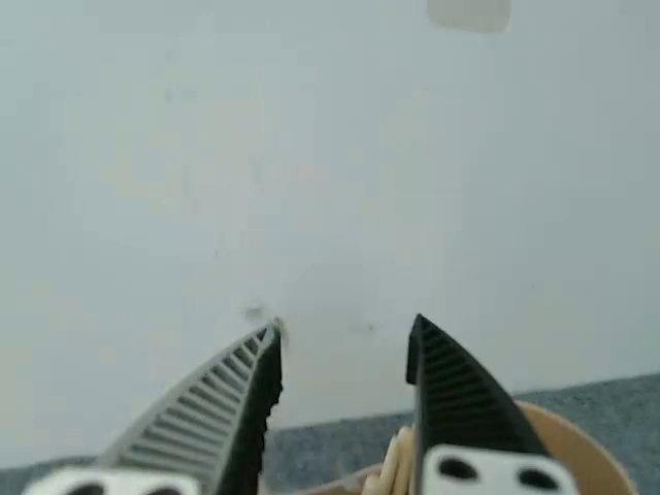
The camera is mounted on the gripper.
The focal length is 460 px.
**I wonder if point (320, 236) is further away from the camera than point (398, 408).**
No

**Please compute the straight-line distance between point (243, 315) and point (398, 408). Tell me briefly.**
Around 0.179 m, point to point.

**What depth does the camera see point (341, 179) at? Tell me briefly.**
Estimated at 0.336 m.

**Determine the distance from point (320, 236) to point (341, 179). Tell me briefly.**
0.048 m or so.

